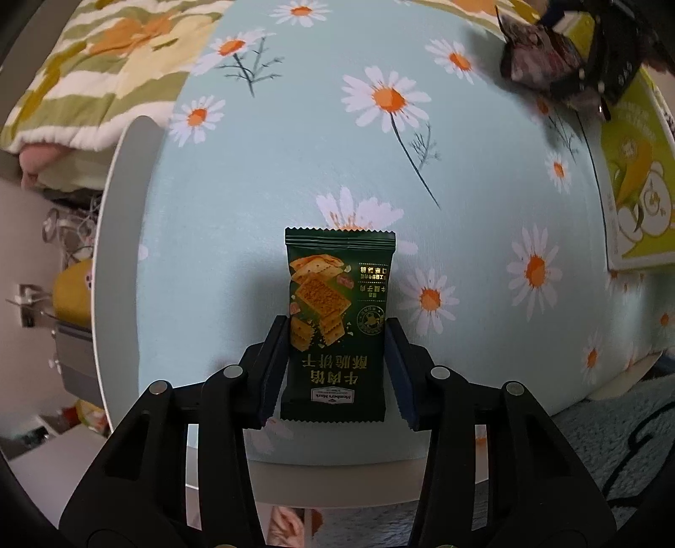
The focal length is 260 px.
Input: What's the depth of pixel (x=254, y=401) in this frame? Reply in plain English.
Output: The distance from the camera to pixel (x=254, y=401) is 0.066 meters.
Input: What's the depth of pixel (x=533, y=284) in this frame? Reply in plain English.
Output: The distance from the camera to pixel (x=533, y=284) is 0.143 meters.
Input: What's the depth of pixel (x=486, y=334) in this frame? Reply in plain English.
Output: The distance from the camera to pixel (x=486, y=334) is 0.136 meters.
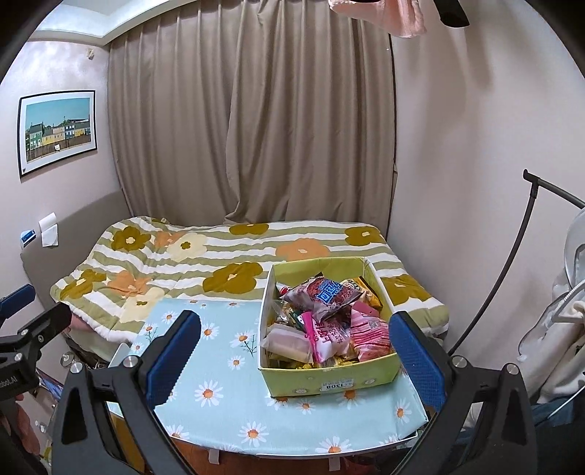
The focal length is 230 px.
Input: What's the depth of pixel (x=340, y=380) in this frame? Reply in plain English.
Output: The distance from the camera to pixel (x=340, y=380) is 0.326 meters.
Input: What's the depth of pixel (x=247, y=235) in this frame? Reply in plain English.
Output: The distance from the camera to pixel (x=247, y=235) is 1.409 meters.
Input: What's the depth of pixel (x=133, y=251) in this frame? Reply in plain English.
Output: The distance from the camera to pixel (x=133, y=251) is 1.152 meters.
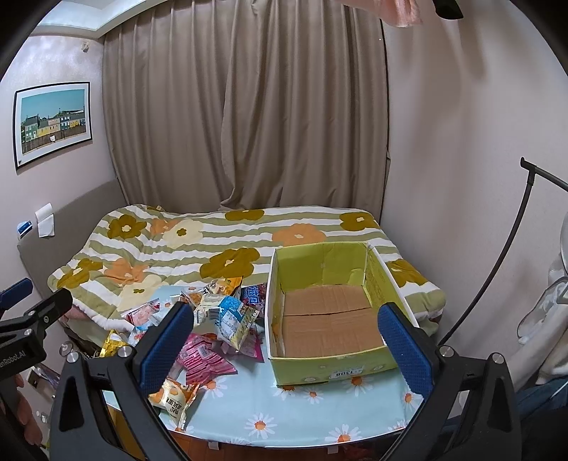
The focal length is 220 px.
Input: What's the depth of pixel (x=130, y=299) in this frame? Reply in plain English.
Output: The distance from the camera to pixel (x=130, y=299) is 0.729 meters.
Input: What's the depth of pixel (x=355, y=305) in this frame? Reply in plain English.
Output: The distance from the camera to pixel (x=355, y=305) is 0.514 meters.
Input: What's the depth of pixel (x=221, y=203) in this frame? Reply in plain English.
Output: The distance from the camera to pixel (x=221, y=203) is 1.614 meters.
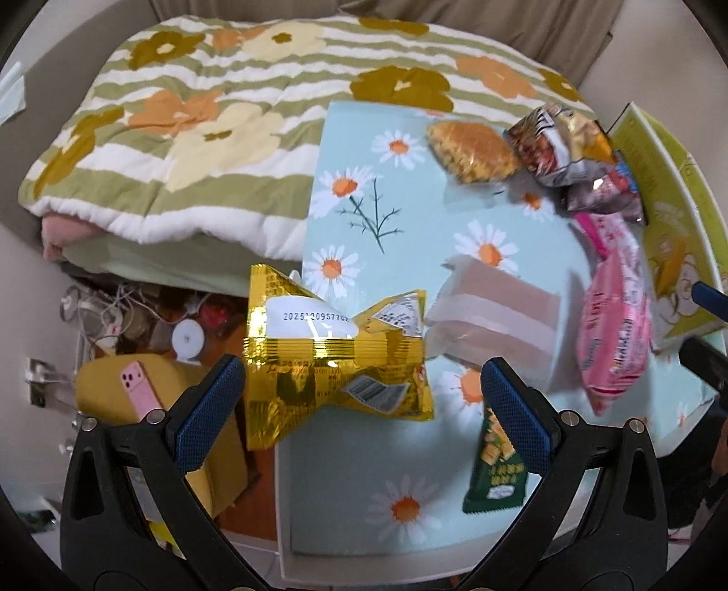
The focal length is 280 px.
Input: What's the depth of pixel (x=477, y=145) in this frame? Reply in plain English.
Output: The distance from the camera to pixel (x=477, y=145) is 0.222 meters.
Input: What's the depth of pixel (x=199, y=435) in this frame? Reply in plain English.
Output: The distance from the camera to pixel (x=199, y=435) is 0.065 meters.
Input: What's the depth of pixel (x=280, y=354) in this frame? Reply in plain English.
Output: The distance from the camera to pixel (x=280, y=354) is 0.116 meters.
